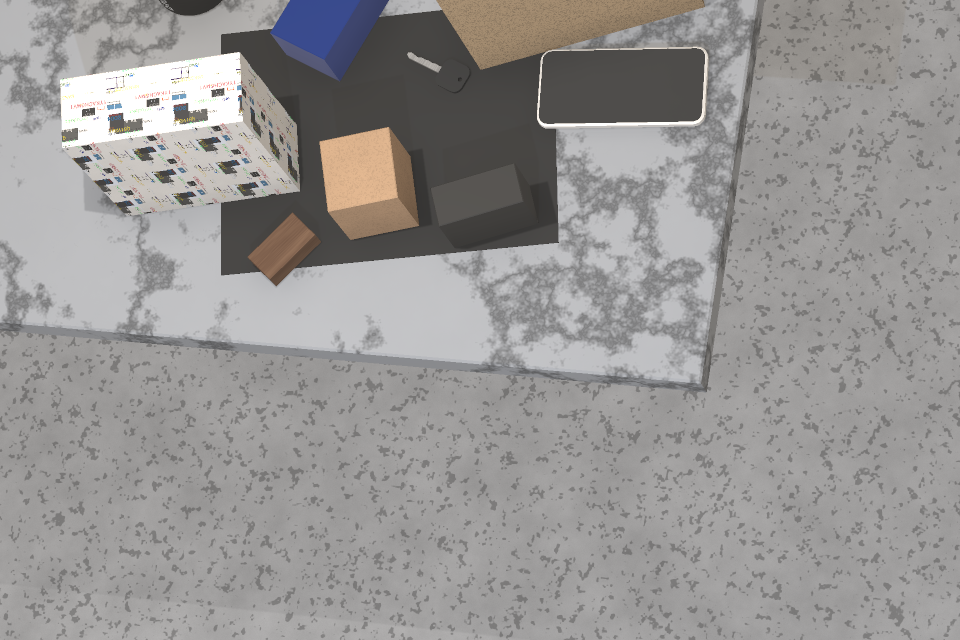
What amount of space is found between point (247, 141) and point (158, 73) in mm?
93

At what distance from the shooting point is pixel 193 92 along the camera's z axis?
11.137ft

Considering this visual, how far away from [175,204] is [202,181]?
57 mm

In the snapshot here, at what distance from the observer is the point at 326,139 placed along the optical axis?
11.635 ft

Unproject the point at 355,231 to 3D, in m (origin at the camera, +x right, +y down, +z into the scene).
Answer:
(-0.106, -0.075, 3.494)

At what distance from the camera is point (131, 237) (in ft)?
11.69

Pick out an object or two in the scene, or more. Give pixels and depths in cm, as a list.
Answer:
- box (369, 183): 344.2 cm
- key (446, 73): 353.5 cm

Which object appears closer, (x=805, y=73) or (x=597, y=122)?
(x=597, y=122)

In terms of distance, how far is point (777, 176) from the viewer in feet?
13.77

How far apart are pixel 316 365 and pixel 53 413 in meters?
0.29

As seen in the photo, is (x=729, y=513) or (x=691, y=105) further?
(x=729, y=513)

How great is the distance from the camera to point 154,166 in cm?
346.0

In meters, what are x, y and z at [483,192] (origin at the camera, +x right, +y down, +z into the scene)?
(0.003, -0.106, 3.434)

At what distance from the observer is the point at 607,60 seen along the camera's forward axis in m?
3.50

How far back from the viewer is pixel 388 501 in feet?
13.74

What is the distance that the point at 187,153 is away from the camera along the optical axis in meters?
3.44

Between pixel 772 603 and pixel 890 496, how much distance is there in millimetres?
157
